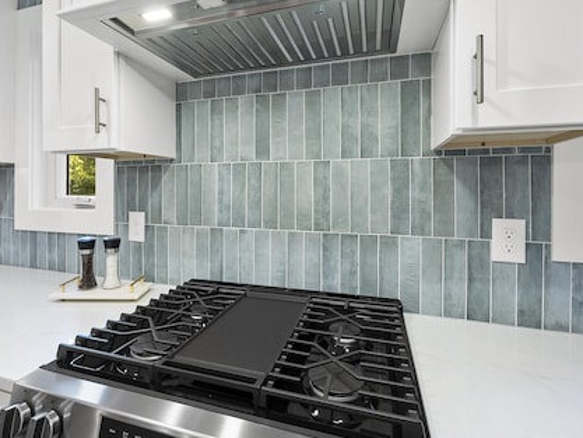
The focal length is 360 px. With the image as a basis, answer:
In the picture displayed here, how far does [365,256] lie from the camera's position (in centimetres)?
123

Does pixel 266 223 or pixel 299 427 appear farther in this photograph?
pixel 266 223

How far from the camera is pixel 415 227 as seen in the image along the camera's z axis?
117 centimetres

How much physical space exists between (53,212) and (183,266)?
0.69 metres

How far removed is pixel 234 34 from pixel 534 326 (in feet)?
3.87

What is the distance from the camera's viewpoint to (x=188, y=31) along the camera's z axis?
932mm

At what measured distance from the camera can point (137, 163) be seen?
4.73 feet

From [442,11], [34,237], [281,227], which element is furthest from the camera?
[34,237]

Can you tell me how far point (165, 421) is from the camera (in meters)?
0.61

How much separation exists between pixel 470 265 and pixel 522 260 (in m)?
0.13

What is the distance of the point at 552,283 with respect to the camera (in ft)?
3.60

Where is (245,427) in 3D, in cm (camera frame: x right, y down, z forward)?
(-8, 32, 59)

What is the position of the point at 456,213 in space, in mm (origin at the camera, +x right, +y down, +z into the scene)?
(488, -22, 1139)

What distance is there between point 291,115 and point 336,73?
201 millimetres

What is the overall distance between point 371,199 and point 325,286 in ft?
1.08

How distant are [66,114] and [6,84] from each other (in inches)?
31.8

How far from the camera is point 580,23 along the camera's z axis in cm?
71

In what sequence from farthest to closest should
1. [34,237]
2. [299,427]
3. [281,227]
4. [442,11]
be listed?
[34,237] → [281,227] → [442,11] → [299,427]

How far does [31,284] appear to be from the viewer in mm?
1418

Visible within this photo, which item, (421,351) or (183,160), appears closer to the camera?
(421,351)

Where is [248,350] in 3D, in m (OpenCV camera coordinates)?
(-0.10, 0.28, 0.82)

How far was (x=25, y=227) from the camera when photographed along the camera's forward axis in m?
1.60
